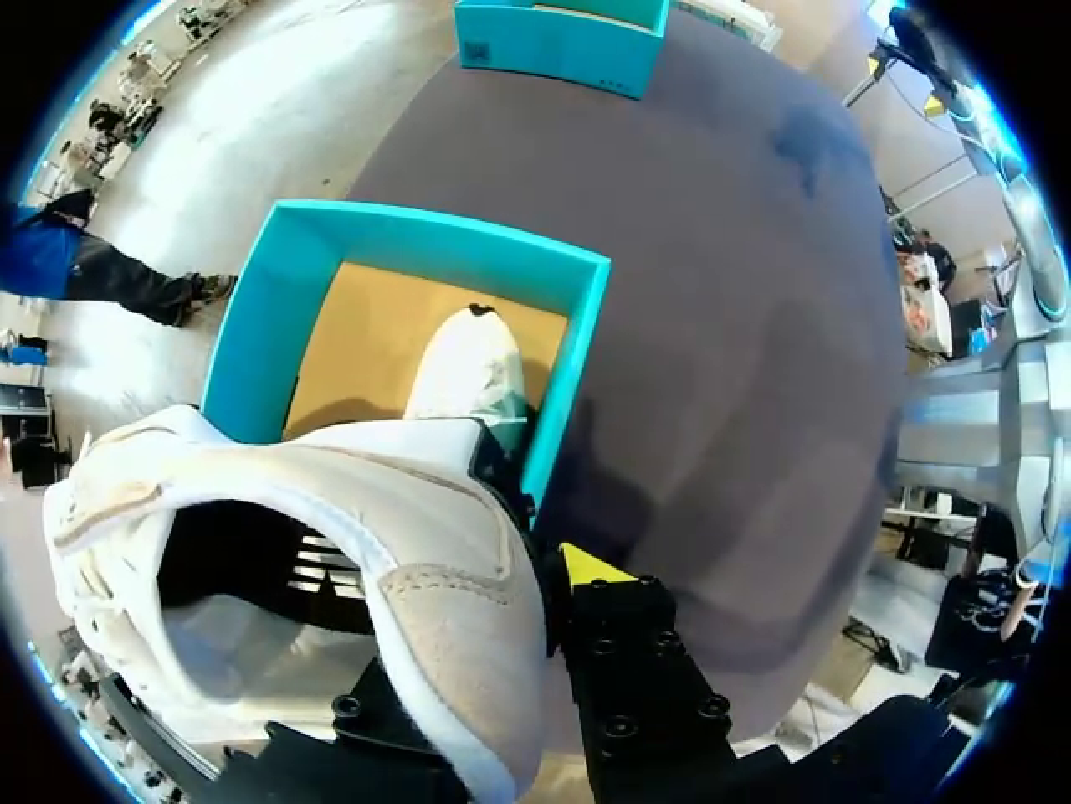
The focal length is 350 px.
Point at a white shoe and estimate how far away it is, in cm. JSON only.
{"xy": [471, 376], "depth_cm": 27.0}
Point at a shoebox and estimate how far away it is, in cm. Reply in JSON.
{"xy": [347, 288], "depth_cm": 34.5}
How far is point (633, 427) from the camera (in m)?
0.362
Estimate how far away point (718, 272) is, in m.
0.372
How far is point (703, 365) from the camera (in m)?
0.367
